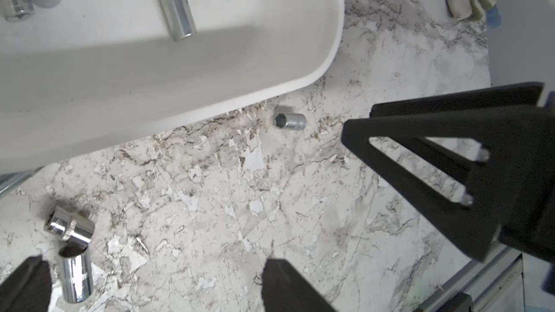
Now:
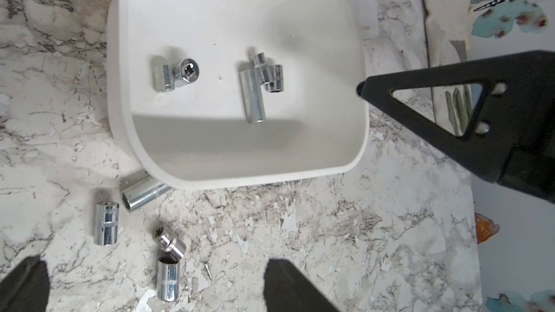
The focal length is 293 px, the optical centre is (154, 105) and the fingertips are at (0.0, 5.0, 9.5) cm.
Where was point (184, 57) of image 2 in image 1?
out of view
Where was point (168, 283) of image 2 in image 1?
[71, 281]
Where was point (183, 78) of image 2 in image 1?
out of view
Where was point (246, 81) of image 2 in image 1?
out of view
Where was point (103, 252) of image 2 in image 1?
out of view
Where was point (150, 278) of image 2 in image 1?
[55, 275]
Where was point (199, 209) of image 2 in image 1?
[117, 171]
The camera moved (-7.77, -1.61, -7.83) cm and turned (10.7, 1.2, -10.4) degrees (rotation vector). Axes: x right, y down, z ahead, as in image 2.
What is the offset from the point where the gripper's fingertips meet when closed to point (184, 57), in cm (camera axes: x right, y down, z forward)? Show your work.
In image 1: out of view, so can't triangulate
Estimated depth ≈ 26.1 cm
Right of the camera ≈ 2.7 cm
Down from the camera ≈ -4.1 cm
Offset = (right, down, depth) − fingertips = (2.7, -4.1, 26.1) − (0.0, 5.0, 9.5) = (2.7, -9.1, 16.6) cm
Would the fingertips close on that exact spot? no
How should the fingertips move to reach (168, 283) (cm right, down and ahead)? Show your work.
In image 1: (71, 281)
Lens distortion: small
Without the rotation = (71, 281) rotated by (-10.7, -1.2, 10.4) degrees = (12, 345)
Parallax in x = 12 − 168 = -156 px
Pixels from centre = 12 − 154 = -142 px
Depth = (focal length × move right − pixels from centre × move ahead) ÷ parallax = (293 × (-7.77) − (-142) × (-7.83)) ÷ (-156) = (-2276.61 − 1111.86) ÷ (-156) = -3388.47 ÷ (-156) = 21.7 cm
Right of the camera ≈ 1.1 cm
Down from the camera ≈ 12.3 cm
Offset = (right, down, depth) − fingertips = (1.1, 12.3, 21.7) − (0.0, 5.0, 9.5) = (1.1, 7.3, 12.2) cm
Would the fingertips close on that exact spot? no
